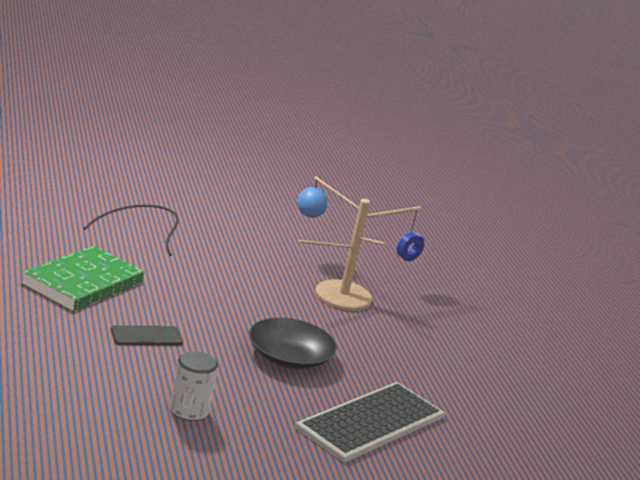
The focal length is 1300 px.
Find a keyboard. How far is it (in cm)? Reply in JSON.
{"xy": [369, 421], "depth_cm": 248.3}
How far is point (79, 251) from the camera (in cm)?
286.0
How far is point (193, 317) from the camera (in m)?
2.751
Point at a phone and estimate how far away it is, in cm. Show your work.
Location: (146, 335)
Opposite edges: (112, 334), (180, 335)
Span in the image = √((180 − 112)² + (335 − 334)²) = 68 px
True span ≈ 13.9 cm
Distance = focal length × true span / span in the image = 1300 × 13.9 / 68 = 265.7 cm
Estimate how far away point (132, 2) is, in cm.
484.4
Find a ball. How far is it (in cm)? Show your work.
Location: (312, 202)
Opposite edges: (297, 202), (327, 202)
Span in the image = 327 − 297 = 30 px
True span ≈ 7.0 cm
Distance = focal length × true span / span in the image = 1300 × 7.0 / 30 = 303.3 cm
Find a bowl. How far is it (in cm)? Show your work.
Location: (292, 342)
Opposite edges: (249, 332), (334, 353)
Span in the image = √((334 − 249)² + (353 − 332)²) = 88 px
True span ≈ 18.0 cm
Distance = focal length × true span / span in the image = 1300 × 18.0 / 88 = 265.9 cm
